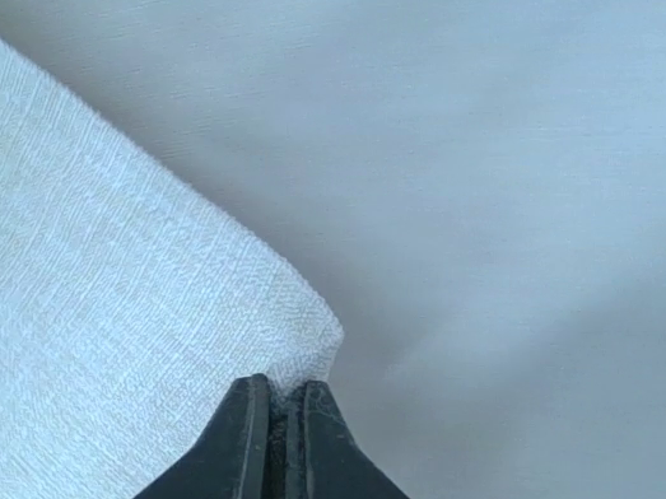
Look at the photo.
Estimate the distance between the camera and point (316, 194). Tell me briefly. Roughly 0.197 meters from the viewpoint.
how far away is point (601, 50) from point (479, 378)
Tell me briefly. Best guess: 0.079 meters.
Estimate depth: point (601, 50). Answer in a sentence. It's 0.191 meters away.
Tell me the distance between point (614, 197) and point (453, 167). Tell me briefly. Looks like 0.036 meters.
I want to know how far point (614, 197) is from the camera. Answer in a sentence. Point (614, 197) sits about 0.189 meters away.
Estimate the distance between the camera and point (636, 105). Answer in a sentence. The camera is 0.190 meters from point (636, 105).
